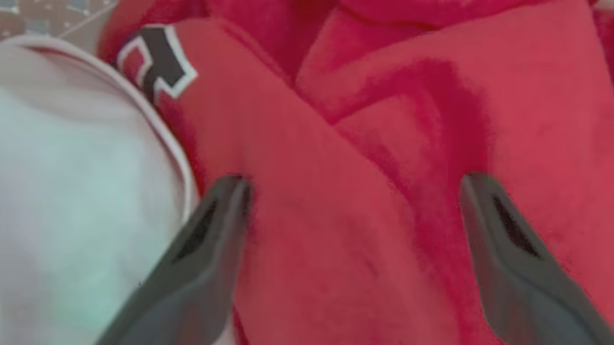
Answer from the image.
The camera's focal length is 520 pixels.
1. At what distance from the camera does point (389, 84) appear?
The depth is 116 millimeters.
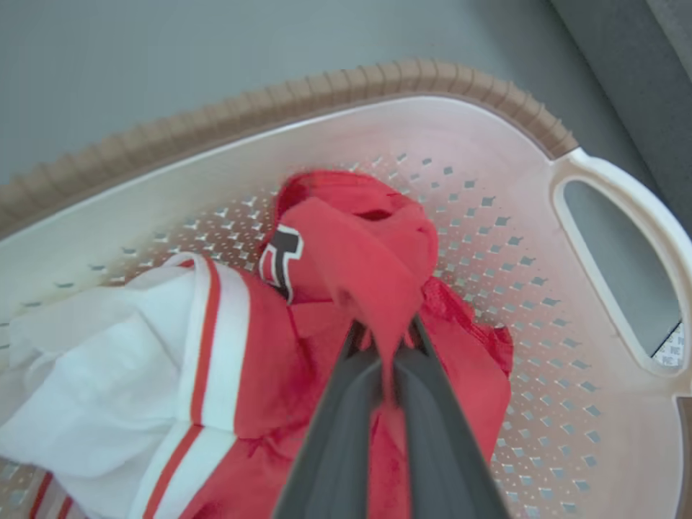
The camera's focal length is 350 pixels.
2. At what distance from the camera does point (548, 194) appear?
The depth is 141 millimeters.
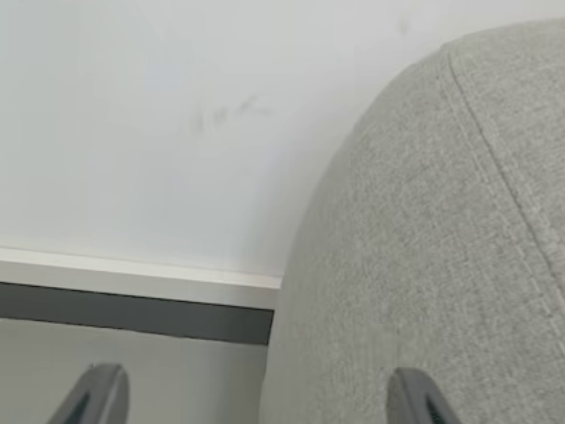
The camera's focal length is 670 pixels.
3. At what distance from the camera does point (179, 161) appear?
The depth is 476 millimeters.
